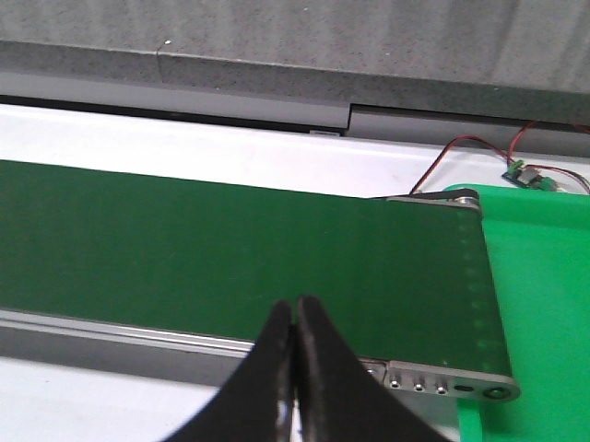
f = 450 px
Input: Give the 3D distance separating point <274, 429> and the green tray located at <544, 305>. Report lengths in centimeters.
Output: 40 cm
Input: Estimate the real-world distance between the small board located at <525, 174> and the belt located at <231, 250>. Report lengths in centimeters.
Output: 35 cm
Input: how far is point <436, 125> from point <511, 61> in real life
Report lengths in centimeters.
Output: 11 cm
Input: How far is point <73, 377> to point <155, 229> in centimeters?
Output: 12 cm
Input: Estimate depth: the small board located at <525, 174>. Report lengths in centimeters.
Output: 51 cm
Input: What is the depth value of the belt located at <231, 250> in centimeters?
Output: 35 cm
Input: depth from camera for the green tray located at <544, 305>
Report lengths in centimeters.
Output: 39 cm
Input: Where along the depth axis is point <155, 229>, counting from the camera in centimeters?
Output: 36 cm
